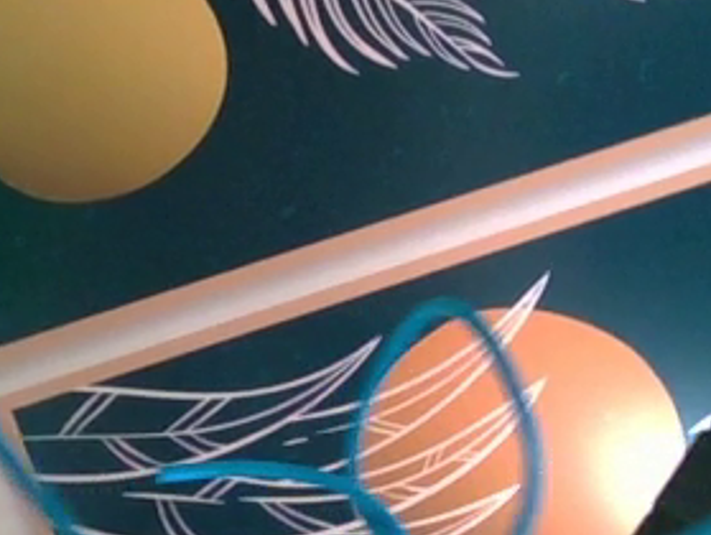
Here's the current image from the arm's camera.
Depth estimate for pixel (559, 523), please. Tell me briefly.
69.8 centimeters.
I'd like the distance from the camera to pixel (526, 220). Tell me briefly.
68.8 centimeters or so.
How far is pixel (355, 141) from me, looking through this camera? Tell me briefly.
66.8 centimeters, roughly.
